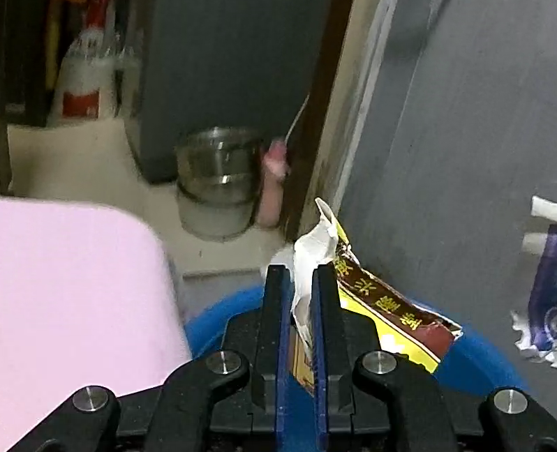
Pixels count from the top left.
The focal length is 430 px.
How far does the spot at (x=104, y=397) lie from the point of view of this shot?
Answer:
The spot at (x=104, y=397) is at a depth of 70 mm.
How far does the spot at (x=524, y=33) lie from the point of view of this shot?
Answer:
The spot at (x=524, y=33) is at a depth of 539 mm.
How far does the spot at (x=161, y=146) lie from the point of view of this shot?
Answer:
The spot at (x=161, y=146) is at a depth of 1111 mm.
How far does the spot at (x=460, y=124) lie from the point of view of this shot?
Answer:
The spot at (x=460, y=124) is at a depth of 701 mm.
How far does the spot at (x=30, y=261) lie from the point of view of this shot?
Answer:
The spot at (x=30, y=261) is at a depth of 217 mm.
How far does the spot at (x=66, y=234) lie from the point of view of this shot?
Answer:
The spot at (x=66, y=234) is at a depth of 245 mm.
